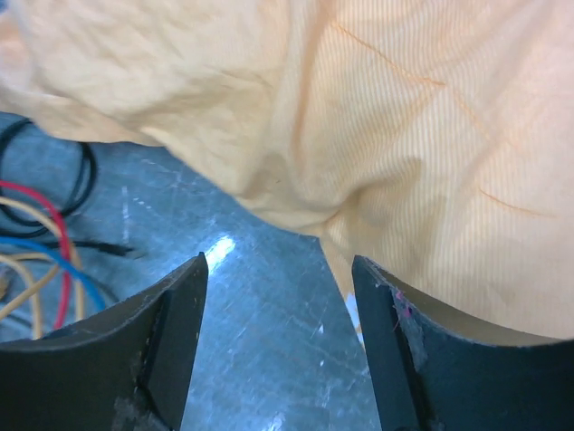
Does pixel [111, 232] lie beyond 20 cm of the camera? yes
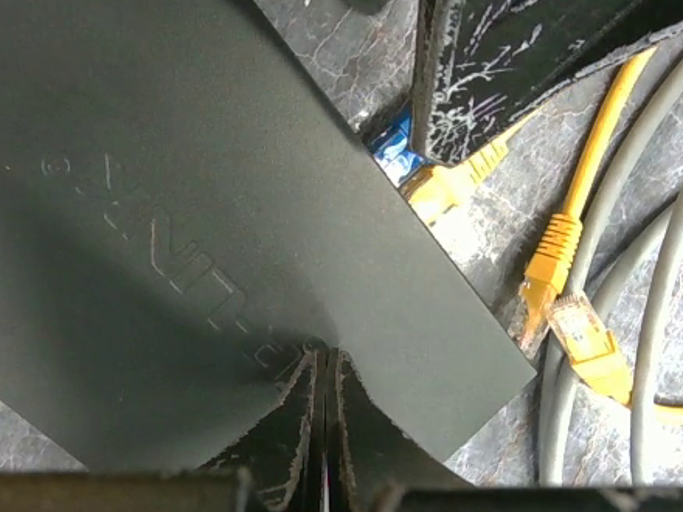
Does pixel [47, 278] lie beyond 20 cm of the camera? no
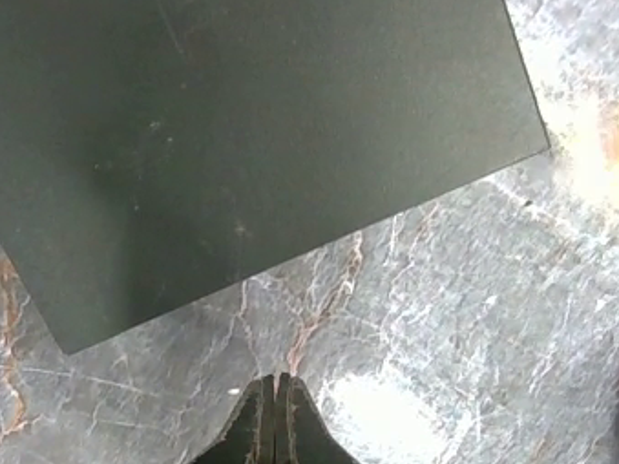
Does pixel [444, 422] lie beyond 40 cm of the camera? no
